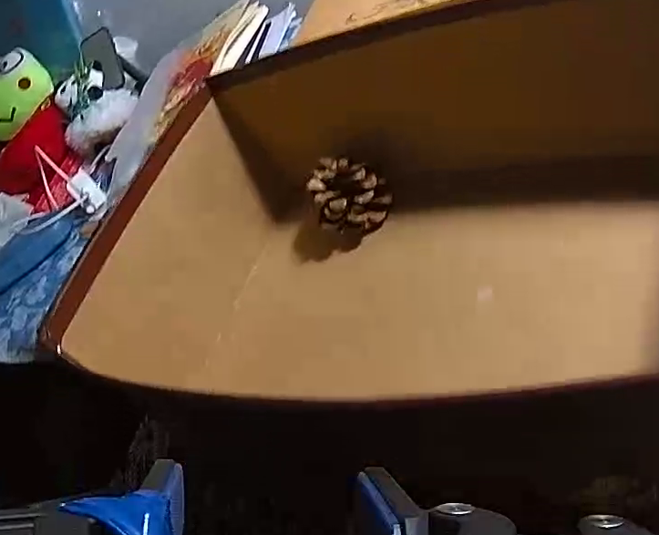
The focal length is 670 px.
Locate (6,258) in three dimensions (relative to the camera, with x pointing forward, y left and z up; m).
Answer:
(0.742, 0.380, 0.015)

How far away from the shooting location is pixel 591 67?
0.31 metres

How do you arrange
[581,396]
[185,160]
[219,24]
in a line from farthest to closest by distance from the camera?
[219,24], [185,160], [581,396]

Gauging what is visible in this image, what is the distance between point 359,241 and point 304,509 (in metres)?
0.17

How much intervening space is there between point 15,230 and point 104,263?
468 mm

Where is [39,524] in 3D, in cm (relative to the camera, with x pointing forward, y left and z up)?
(8.5, 4.1, -3.6)

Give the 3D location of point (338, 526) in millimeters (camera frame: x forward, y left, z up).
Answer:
(298, -5, -119)

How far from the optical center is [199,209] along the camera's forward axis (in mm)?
427

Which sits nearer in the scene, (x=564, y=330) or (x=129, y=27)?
(x=564, y=330)

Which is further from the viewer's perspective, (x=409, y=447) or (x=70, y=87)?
(x=70, y=87)

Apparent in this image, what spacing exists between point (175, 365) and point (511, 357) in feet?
0.68

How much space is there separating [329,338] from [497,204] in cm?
12.1

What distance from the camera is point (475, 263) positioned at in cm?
35.7

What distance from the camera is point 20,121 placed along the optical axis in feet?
2.77

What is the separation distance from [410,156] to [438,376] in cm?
15.0

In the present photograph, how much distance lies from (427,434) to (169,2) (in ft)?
2.70

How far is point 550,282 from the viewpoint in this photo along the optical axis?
32.3 centimetres

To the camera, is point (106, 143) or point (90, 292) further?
point (106, 143)

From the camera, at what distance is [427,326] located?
348mm

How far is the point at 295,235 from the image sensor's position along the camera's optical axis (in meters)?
0.46

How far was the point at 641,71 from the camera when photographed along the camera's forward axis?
0.974ft

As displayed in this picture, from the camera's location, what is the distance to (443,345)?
0.33 metres

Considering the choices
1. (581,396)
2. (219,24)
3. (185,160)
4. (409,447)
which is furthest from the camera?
(219,24)
